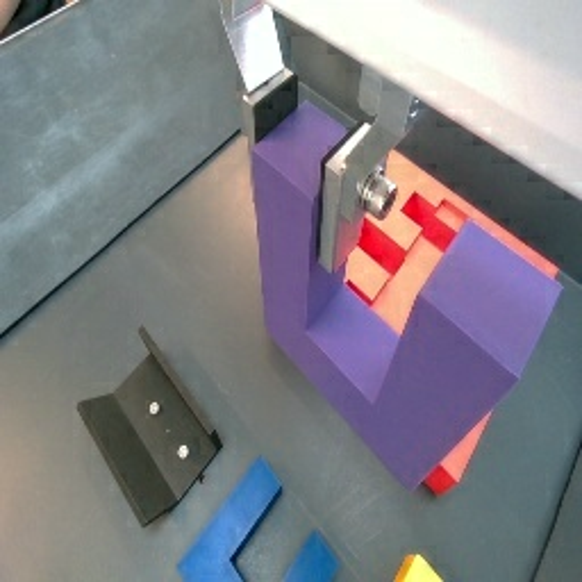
Query: What's the straight distance from point 214,371 over to the matte purple U-shaped block at 355,342? Roughly is fine. Not visible? Then just say "absent".
Result: About 270 millimeters
Query: How far is point 228,492 from where the picture was taken? Roughly is fine.
Result: About 354 millimeters
